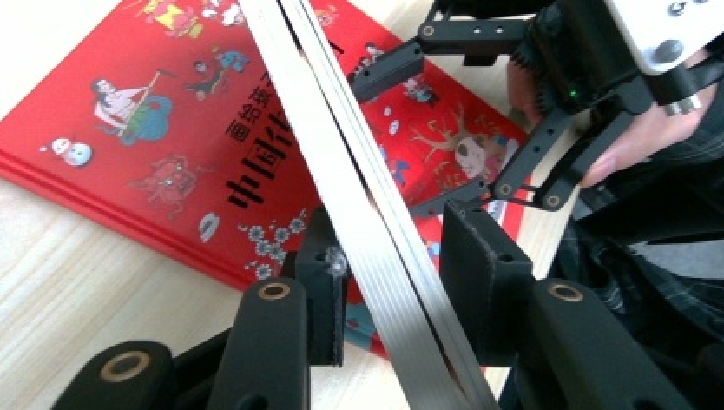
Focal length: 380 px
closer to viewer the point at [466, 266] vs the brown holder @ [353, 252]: can't see any brown holder
red book position in the image: [151, 153]
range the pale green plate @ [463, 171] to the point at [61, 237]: not in view
